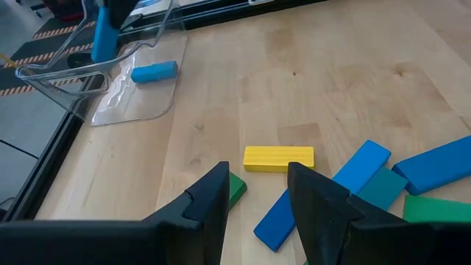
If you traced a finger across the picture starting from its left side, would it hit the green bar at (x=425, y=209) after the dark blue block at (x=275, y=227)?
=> yes
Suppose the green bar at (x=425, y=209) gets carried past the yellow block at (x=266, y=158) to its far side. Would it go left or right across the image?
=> left
